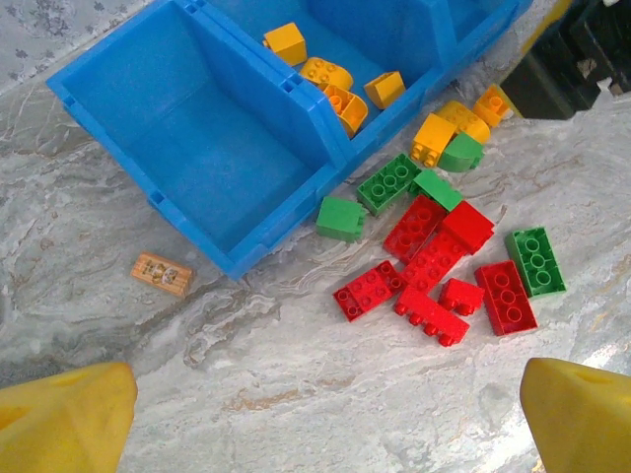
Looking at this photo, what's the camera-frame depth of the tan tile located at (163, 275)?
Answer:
Roughly 38.7 cm
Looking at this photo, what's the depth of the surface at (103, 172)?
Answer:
Roughly 44.6 cm
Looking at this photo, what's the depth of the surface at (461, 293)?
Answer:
Roughly 34.6 cm
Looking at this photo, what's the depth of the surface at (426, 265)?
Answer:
Roughly 36.5 cm
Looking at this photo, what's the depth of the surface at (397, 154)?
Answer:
Roughly 42.7 cm
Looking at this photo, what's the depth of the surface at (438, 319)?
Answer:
Roughly 34.0 cm
